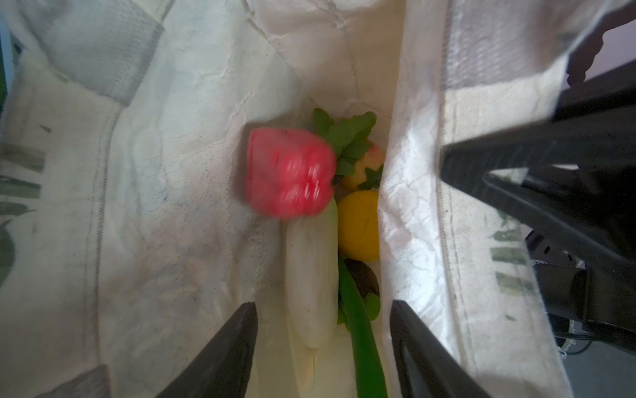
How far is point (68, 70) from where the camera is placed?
8.9 cm

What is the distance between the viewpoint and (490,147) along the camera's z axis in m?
0.075

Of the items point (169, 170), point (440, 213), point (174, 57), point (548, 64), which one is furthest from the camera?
point (169, 170)

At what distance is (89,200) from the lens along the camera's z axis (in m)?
0.102

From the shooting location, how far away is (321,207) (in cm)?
15.6

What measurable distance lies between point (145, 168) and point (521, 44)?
0.172 m

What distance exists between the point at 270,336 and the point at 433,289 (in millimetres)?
135

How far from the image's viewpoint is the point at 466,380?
54 millimetres

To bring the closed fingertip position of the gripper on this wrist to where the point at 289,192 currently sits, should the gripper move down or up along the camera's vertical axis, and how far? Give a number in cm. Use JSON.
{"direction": "up", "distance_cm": 4.9}

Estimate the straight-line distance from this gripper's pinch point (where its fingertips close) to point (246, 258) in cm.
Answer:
10.4

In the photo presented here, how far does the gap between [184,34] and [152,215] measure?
92 mm

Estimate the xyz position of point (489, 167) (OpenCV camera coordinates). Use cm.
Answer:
(5.9, -0.7, 7.9)

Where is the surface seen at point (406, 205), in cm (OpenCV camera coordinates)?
(3.7, 0.7, 9.6)

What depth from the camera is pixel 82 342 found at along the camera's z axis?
0.311 ft

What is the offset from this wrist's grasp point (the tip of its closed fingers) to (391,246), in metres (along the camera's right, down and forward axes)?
(0.033, -0.026, 0.007)

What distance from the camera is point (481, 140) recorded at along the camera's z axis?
0.079 m

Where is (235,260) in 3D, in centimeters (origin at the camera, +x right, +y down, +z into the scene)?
(-6.6, 5.1, 17.0)

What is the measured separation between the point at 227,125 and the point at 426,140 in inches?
5.27

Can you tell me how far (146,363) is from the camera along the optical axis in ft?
0.347

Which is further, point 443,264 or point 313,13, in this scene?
point 313,13

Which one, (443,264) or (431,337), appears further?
(443,264)

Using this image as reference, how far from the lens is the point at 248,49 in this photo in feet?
0.479

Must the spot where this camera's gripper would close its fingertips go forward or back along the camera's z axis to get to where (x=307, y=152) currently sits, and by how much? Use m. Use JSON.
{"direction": "forward", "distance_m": 0.048}

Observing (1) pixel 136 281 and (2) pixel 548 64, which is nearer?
(2) pixel 548 64

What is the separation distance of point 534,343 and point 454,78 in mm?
102

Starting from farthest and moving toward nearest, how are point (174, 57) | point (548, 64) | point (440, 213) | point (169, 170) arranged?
point (169, 170)
point (174, 57)
point (440, 213)
point (548, 64)

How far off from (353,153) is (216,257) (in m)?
0.135
